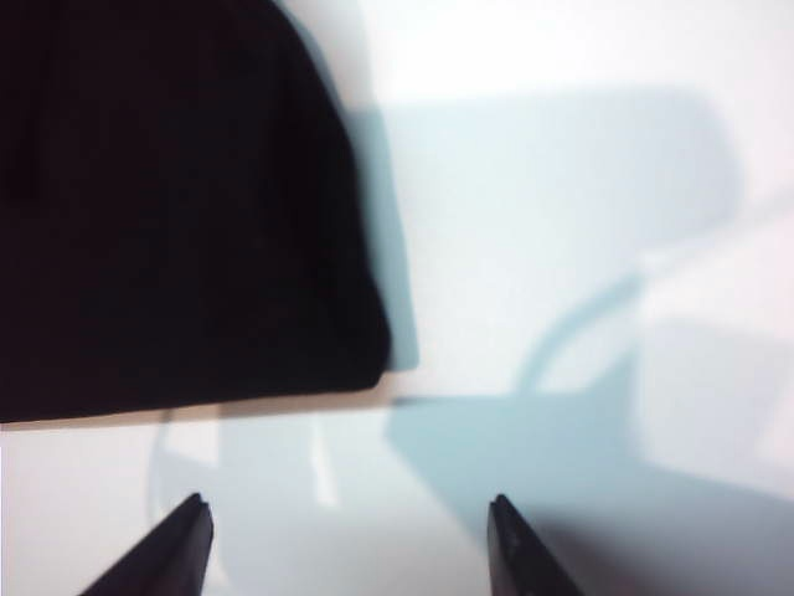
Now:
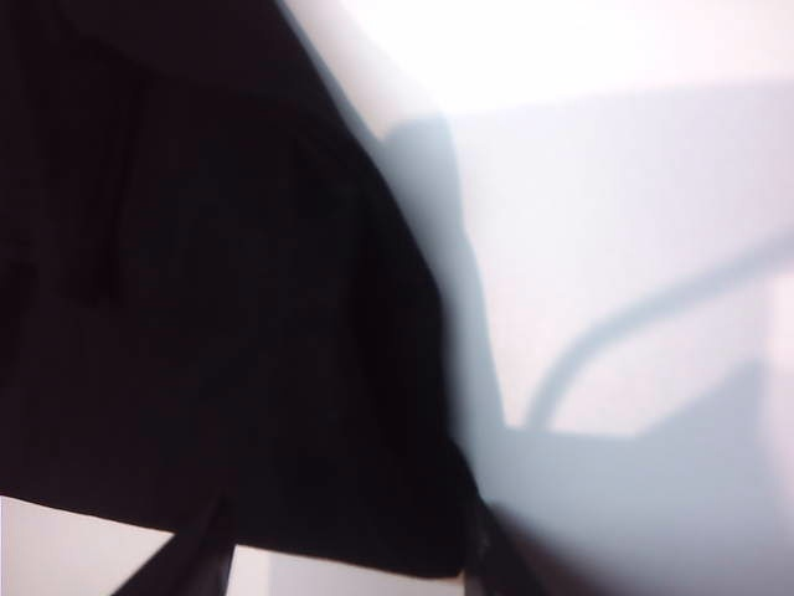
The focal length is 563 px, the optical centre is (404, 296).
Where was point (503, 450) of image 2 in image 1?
[414, 292]
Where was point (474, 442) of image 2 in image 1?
[390, 290]
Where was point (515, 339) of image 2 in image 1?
[422, 191]
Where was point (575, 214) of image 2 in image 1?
[469, 71]
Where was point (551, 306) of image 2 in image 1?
[452, 156]
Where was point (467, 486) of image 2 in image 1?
[384, 329]
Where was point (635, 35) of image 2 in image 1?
out of view
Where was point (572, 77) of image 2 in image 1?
out of view
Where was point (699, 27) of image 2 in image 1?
out of view
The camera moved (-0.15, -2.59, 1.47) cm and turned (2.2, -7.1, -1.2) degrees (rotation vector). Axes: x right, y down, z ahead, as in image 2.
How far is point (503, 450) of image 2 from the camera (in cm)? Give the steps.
Same point in image 1: (414, 292)
Lens distortion: small
Without the rotation = (414, 292) rotated by (-2.2, 7.1, 1.2) degrees = (484, 315)
Shift in y = 315 - 450 = -135 px
Pixels from centre = 315 - 296 = 19 px
Depth = (focal length * move down - pixels from centre * move ahead) / shift = (563 * (-2.59) - 19 * 1.47) / (-135) = (-1458.17 - 27.93) / (-135) = -1486.1 / (-135) = 11.0 cm
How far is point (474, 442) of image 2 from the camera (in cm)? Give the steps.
Same point in image 1: (390, 290)
Lens distortion: small
Without the rotation = (390, 290) rotated by (-2.2, 7.1, 1.2) degrees = (460, 312)
Shift in y = 312 - 442 = -130 px
Pixels from centre = 312 - 296 = 16 px
Depth = (focal length * move down - pixels from centre * move ahead) / shift = (563 * (-2.59) - 16 * 1.47) / (-130) = (-1458.17 - 23.52) / (-130) = -1481.69 / (-130) = 11.4 cm
